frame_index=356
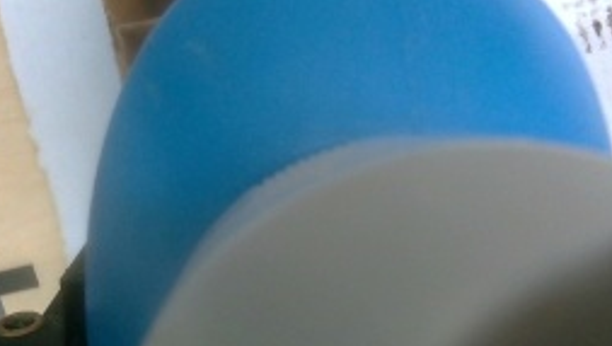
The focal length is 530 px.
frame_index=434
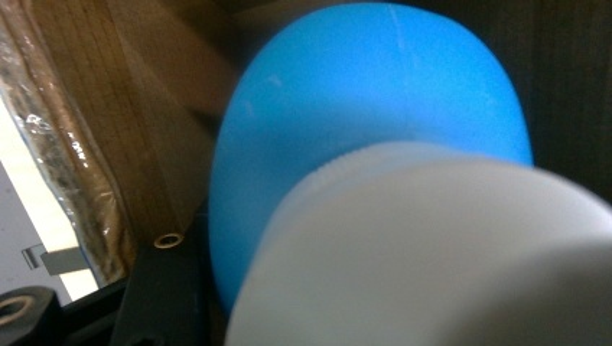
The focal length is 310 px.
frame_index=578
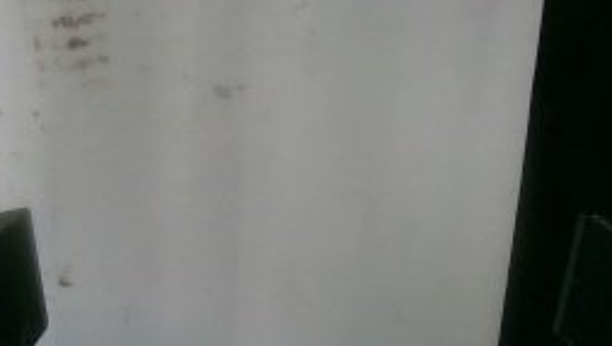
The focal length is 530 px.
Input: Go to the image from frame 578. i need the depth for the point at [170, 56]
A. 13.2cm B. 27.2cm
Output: B. 27.2cm
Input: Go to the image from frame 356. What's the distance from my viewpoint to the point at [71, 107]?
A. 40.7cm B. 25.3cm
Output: A. 40.7cm
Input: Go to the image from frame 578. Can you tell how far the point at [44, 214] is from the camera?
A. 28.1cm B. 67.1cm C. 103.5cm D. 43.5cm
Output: A. 28.1cm
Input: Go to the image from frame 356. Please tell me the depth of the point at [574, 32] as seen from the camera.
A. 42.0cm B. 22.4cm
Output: A. 42.0cm
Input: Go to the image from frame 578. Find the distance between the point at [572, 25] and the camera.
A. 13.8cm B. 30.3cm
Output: B. 30.3cm
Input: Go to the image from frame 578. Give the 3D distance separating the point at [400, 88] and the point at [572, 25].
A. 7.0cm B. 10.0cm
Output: B. 10.0cm
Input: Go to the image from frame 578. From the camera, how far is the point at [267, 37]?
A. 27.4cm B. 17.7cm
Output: A. 27.4cm
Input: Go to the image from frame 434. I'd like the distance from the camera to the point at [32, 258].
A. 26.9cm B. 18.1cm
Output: A. 26.9cm
